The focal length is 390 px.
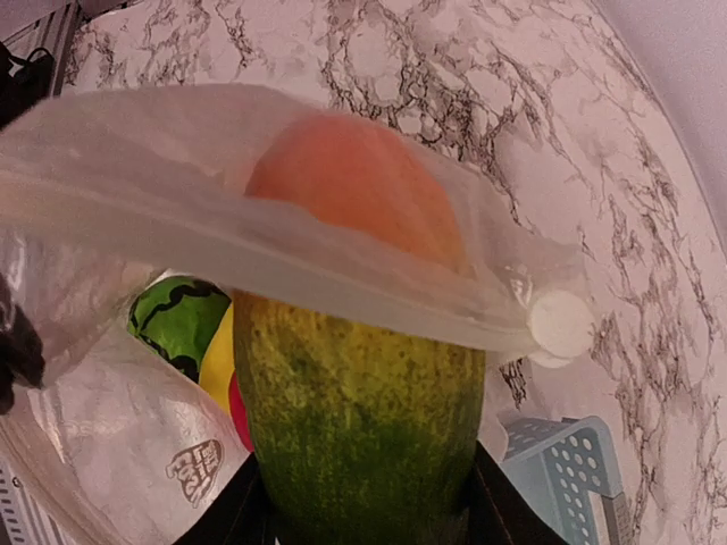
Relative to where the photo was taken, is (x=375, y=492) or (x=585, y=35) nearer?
(x=375, y=492)

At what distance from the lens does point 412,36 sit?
355mm

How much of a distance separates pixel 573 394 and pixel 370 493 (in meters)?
0.29

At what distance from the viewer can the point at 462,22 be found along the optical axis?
36.4 cm

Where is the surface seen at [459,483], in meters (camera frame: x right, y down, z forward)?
(0.021, 0.043, 0.068)

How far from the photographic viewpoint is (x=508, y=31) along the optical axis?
36.4 centimetres

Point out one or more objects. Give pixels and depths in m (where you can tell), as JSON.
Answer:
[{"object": "zipper", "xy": [285, 259]}, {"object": "orange-and-green fruit", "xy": [361, 410], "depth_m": 0.060}]

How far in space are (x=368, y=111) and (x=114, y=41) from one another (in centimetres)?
33.3

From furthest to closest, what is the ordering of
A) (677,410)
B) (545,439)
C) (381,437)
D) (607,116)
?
(607,116) > (677,410) > (545,439) > (381,437)

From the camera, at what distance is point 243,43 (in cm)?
35.0

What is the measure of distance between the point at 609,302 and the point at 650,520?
0.755ft

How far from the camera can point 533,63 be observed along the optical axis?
353mm

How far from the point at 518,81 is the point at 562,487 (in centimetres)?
37.7

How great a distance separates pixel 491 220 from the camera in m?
0.31

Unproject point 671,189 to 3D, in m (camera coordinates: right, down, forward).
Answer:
(0.350, -0.089, 0.326)

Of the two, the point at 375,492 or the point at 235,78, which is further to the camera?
the point at 235,78

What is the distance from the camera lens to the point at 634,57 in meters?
0.37

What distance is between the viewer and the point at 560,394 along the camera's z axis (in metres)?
0.28
